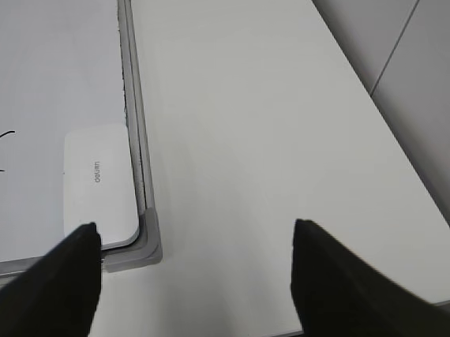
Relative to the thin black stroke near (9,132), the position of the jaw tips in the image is lower.
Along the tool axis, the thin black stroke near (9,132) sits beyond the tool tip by 30 cm.
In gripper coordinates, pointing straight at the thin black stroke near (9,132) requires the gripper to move down.
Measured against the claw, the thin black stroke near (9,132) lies left.
